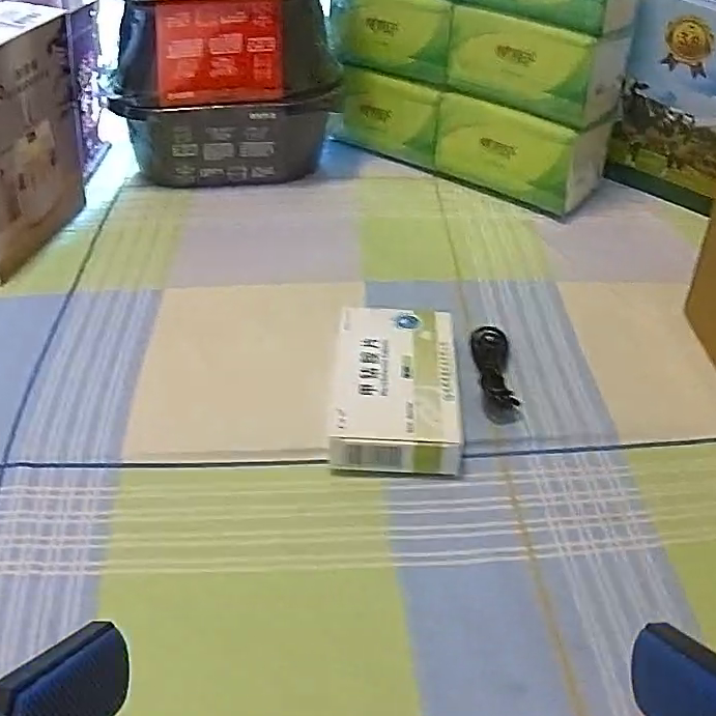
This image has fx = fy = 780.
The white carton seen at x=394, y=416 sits 42.5 centimeters from the camera.
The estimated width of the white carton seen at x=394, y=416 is 7.1 centimeters.
